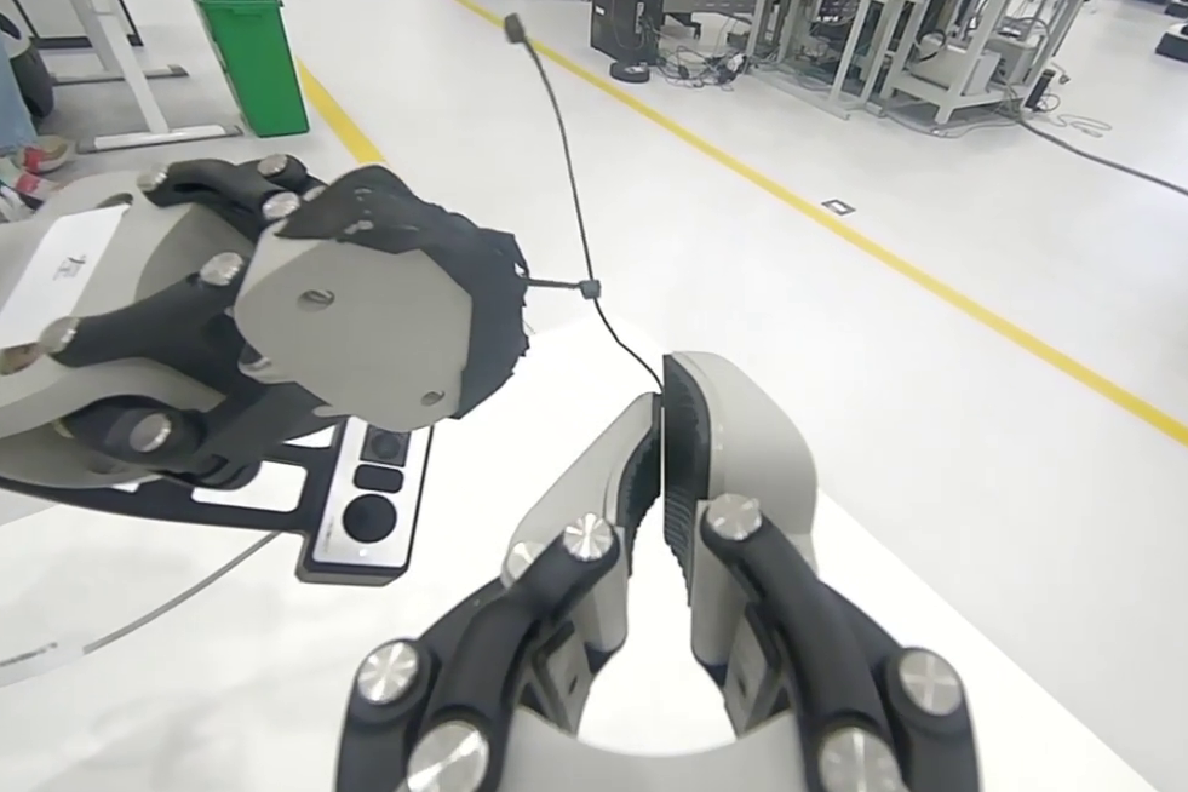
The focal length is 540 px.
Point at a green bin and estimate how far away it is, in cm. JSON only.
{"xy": [242, 17], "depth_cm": 186.2}
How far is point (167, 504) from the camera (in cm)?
18.4
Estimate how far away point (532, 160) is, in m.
2.369
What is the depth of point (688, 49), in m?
3.728
